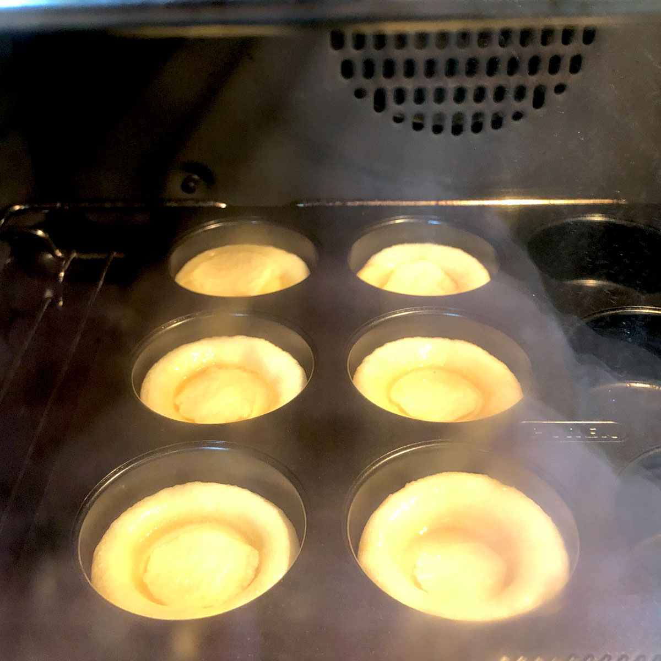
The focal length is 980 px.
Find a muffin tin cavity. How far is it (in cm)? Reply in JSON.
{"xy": [452, 461], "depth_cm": 31.2}
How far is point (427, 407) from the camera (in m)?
0.353
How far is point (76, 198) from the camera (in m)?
0.380
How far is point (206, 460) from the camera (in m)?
0.313
